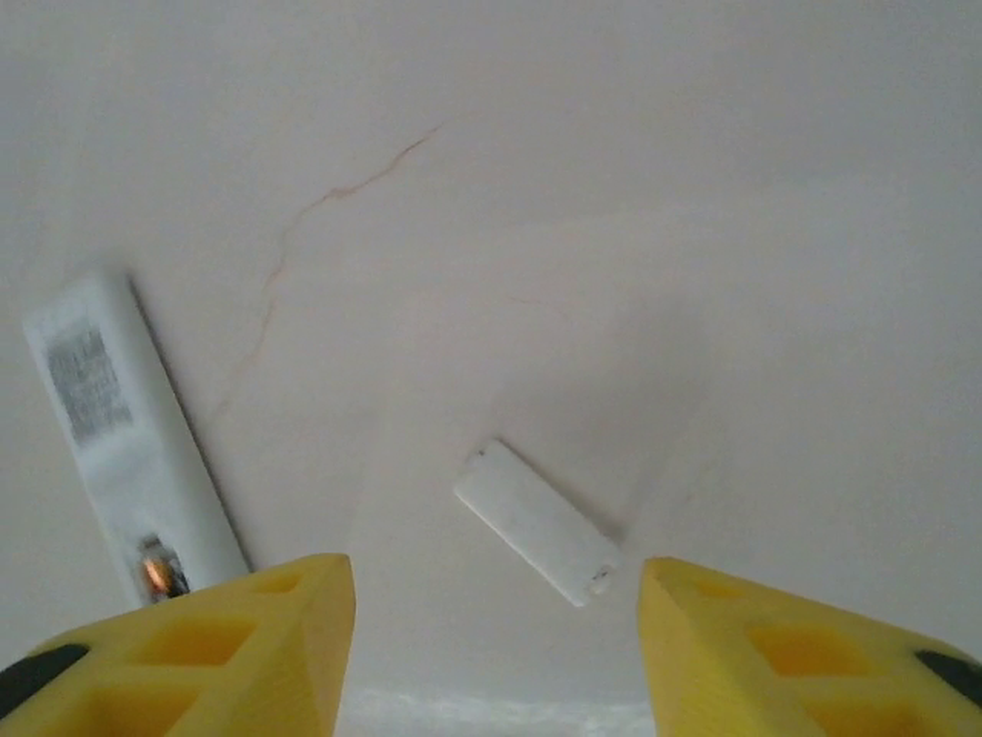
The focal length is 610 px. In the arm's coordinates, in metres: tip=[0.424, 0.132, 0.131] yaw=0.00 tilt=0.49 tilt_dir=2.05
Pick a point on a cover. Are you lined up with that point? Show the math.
Cover: at (536, 522)
Where the gripper would land: (575, 458)
Gap right in the picture ≈ -0.013 m
Gap up in the picture ≈ -0.023 m
Picture right, in the arm's axes = (cos(yaw), sin(yaw)) = (cos(0.00), sin(0.00)) = (1.000, 0.000)
Picture up, in the arm's axes = (-sin(yaw), cos(yaw)) = (0.000, 1.000)
Move = gap right · picture right + gap up · picture up = -0.013 · (1.000, 0.000) + (-0.023) · (0.000, 1.000) = (-0.013, -0.023) m
New position = tip + move = (0.424, 0.132) + (-0.013, -0.023) = (0.411, 0.109) m
Length of the move = √((-0.013)² + (-0.023)²) = 0.026 m
Lined up (within 0.02 m)? 0.026 ≥ 0.02, so no
